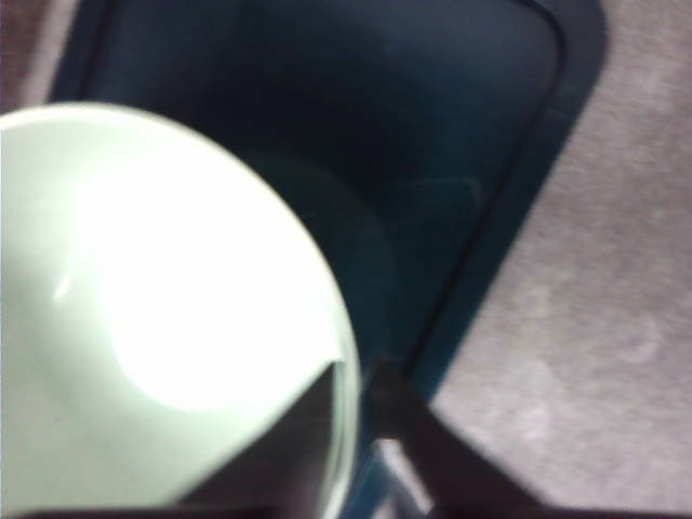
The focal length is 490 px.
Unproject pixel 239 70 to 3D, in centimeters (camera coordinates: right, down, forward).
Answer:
(-3.8, -6.1, 16.0)

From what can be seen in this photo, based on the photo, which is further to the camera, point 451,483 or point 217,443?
point 217,443

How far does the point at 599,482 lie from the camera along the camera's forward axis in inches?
6.27

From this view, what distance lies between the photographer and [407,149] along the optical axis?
0.505 ft

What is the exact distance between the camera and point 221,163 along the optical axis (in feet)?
0.352

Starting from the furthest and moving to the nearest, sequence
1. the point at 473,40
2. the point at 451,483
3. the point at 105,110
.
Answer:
the point at 473,40
the point at 105,110
the point at 451,483

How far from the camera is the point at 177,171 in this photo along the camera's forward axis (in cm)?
13.6

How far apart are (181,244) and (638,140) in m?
0.142

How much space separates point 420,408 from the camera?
9.7 centimetres

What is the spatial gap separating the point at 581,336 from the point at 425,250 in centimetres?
5.6

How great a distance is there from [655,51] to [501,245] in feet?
0.233

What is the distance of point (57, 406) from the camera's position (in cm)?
15.8

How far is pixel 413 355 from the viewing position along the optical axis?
16.1 centimetres

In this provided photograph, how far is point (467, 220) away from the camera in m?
0.153

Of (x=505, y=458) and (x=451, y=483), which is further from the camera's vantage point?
(x=505, y=458)

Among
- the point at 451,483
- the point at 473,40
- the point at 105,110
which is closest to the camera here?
the point at 451,483

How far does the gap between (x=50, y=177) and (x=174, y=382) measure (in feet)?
0.245

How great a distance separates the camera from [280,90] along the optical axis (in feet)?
0.519

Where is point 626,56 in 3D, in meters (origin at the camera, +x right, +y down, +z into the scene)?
(0.080, -0.059, 0.144)

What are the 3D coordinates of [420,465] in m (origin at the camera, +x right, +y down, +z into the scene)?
(0.010, 0.032, 0.077)

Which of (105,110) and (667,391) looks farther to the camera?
(667,391)

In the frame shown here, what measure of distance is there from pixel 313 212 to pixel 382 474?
0.093 m

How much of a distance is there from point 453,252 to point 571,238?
36 mm
